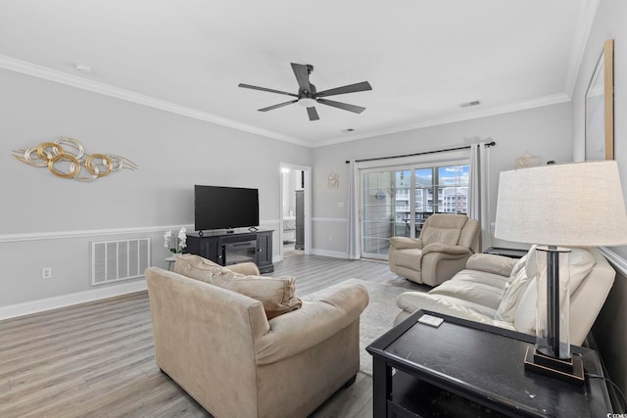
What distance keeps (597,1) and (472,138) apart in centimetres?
292

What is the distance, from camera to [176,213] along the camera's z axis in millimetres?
4594

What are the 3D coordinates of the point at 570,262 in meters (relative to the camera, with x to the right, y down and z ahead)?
(1.14, 0.24, 1.30)

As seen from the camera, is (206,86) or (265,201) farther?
(265,201)

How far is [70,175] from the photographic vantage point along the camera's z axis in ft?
11.6

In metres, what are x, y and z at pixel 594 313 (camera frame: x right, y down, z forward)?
(1.16, 0.43, 1.21)

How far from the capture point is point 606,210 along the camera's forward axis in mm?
862

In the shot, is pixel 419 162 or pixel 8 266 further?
pixel 419 162

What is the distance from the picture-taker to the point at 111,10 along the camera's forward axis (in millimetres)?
2354

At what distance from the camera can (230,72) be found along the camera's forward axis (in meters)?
3.43

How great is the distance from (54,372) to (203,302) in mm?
1623

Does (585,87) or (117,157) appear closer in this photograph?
(585,87)

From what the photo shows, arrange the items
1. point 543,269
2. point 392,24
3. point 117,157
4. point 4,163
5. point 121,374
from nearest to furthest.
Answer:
1. point 543,269
2. point 121,374
3. point 392,24
4. point 4,163
5. point 117,157

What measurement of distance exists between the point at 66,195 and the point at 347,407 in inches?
155

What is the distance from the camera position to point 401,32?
8.77 feet

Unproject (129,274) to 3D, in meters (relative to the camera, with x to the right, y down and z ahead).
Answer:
(-2.54, 0.91, 4.04)

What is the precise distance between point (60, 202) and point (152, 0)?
8.80 ft

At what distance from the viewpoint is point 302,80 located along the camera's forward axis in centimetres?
295

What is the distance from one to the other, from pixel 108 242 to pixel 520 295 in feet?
14.6

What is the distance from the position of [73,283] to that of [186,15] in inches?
133

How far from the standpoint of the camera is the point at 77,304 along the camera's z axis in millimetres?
3566

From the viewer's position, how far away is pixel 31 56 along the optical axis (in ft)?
10.1

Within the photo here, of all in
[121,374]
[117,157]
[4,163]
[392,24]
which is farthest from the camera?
[117,157]
